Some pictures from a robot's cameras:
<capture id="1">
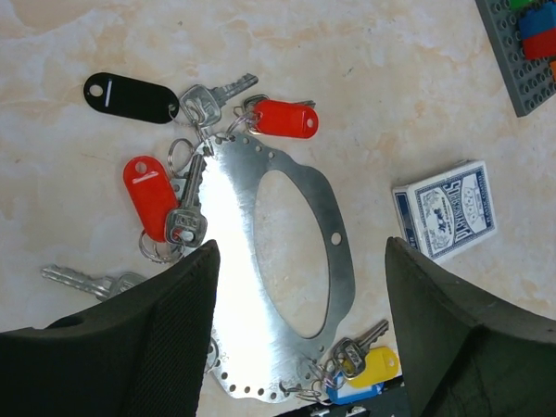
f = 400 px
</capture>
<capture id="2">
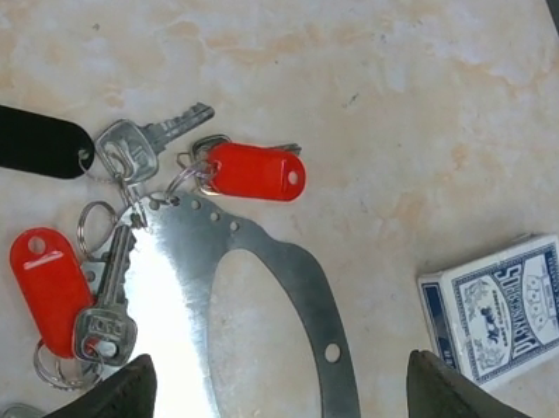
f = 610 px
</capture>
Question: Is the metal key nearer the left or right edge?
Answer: left

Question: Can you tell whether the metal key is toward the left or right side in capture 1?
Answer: left

